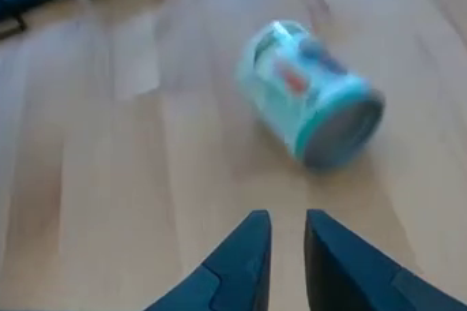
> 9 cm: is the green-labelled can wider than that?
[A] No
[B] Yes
A
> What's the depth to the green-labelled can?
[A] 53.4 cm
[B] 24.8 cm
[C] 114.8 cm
B
